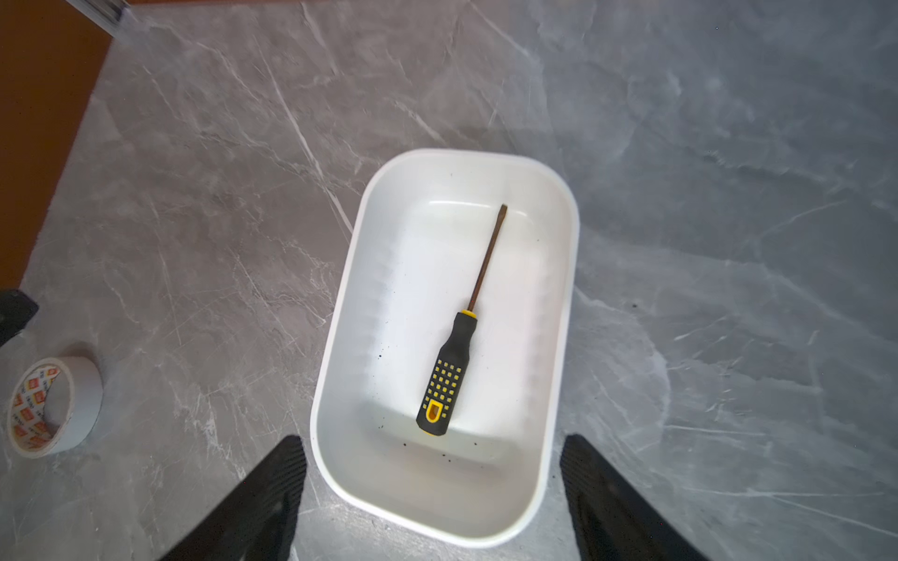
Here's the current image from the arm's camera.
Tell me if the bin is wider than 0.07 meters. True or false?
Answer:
true
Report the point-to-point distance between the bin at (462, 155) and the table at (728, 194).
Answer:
0.224 meters
